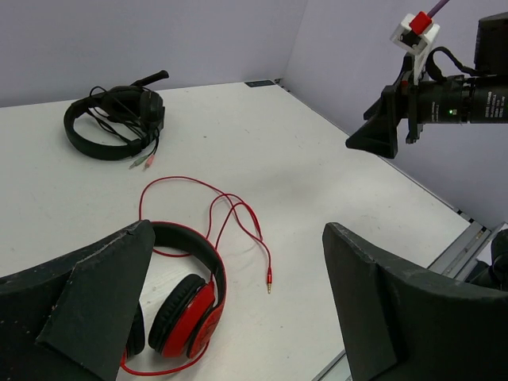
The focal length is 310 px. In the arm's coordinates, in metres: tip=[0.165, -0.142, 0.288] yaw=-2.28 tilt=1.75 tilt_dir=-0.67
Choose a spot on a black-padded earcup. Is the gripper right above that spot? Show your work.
Black-padded earcup: pixel (184, 293)
Where the gripper would land: below the image
Gap right in the image ≈ -0.017 m
Gap up in the image ≈ 0.080 m
Image right, in the arm's axes = (cos(yaw), sin(yaw)) = (cos(-2.28), sin(-2.28)) = (-0.651, -0.759)
Image up, in the arm's axes = (-sin(yaw), cos(yaw)) = (0.759, -0.651)
Move = gap right · image right + gap up · image up = -0.017 · (-0.651, -0.759) + 0.080 · (0.759, -0.651) = (0.072, -0.039) m
Target = tip + move = (0.165, -0.142) + (0.072, -0.039) = (0.237, -0.181) m
Length of the move = √(0.072² + (-0.039)²) = 0.082 m
Lined up (within 0.02 m)? 0.082 ≥ 0.02, so no
